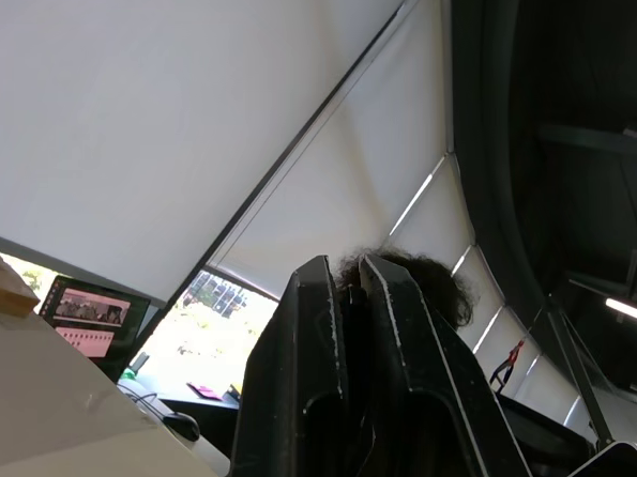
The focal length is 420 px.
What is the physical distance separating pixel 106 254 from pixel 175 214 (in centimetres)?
17.1

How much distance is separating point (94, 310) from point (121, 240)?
0.531 ft

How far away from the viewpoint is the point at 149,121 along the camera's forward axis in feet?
2.66

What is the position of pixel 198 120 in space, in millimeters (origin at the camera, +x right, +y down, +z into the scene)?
(-255, -251, 892)

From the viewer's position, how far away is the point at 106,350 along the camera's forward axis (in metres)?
0.93

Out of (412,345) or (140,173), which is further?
(140,173)

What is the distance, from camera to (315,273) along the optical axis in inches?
3.12

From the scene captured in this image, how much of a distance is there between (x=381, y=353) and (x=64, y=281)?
90.0cm

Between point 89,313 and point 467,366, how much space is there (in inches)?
37.80

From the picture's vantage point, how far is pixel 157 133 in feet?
2.74

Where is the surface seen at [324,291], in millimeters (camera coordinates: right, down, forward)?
(1, 9, 74)

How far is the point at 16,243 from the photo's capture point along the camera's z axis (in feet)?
2.34

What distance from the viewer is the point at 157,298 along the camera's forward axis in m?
1.02

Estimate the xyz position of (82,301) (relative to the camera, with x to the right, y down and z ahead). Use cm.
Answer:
(-48.4, 12.8, 84.8)

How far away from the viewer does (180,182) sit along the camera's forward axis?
36.59 inches

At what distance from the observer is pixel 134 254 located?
0.91m

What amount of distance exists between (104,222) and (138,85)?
0.28 metres

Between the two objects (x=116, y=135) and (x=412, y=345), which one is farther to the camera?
(x=116, y=135)

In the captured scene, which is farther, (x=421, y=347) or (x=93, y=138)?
(x=93, y=138)

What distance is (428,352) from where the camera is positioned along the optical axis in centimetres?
6.3

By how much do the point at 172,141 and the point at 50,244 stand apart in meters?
0.30
